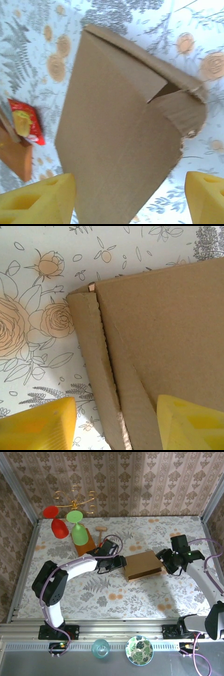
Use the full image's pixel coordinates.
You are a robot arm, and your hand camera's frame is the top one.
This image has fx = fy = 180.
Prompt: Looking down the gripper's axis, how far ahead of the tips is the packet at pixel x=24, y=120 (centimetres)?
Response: Approx. 27.1 cm.

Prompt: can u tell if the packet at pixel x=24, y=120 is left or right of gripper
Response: Left.

